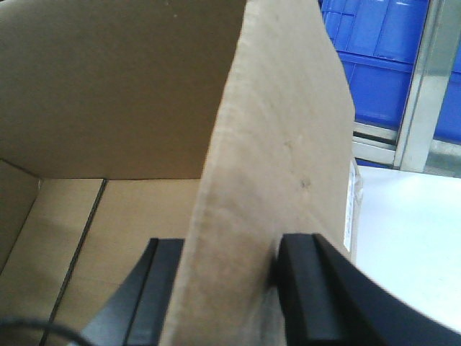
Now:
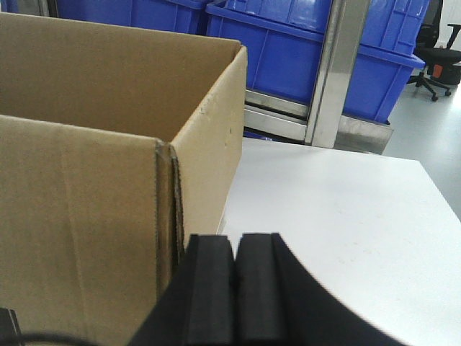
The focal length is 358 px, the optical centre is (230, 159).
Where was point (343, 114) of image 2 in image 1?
[434, 137]
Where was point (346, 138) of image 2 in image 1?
[439, 159]
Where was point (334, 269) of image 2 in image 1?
[420, 304]
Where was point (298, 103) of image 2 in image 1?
[386, 128]
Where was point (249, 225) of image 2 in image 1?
hidden
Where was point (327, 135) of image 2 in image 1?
[417, 159]
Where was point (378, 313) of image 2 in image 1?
out of view
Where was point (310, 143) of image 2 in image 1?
[399, 167]
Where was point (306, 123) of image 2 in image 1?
[395, 147]
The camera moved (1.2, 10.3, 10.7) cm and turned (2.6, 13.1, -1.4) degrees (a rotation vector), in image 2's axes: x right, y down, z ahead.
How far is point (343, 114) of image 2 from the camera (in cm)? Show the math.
Same point in image 1: (434, 137)
Lens distortion: small
Without the rotation = (434, 137) rotated by (-2.6, -13.1, 1.4) degrees = (337, 158)
Disparity in y = 158 − 114 = 44 px
Pixels from centre = 158 − 159 = -1 px
Depth = (focal length × move down − pixels from centre × move ahead) / disparity = (358 × 10.3 − (-1) × 10.7) / 44 = (3687.4 − (-10.7)) / 44 = 3698.1 / 44 = 84.0 cm
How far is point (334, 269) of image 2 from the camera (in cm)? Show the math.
Same point in image 1: (420, 304)
Lens distortion: small
Without the rotation = (420, 304) rotated by (-2.6, -13.1, 1.4) degrees = (324, 313)
Disparity in y = 313 − 269 = 44 px
Pixels from centre = 313 − 159 = 154 px
Depth = (focal length × move down − pixels from centre × move ahead) / disparity = (358 × 10.3 − 154 × 10.7) / 44 = (3687.4 − 1647.8) / 44 = 2039.6 / 44 = 46.4 cm
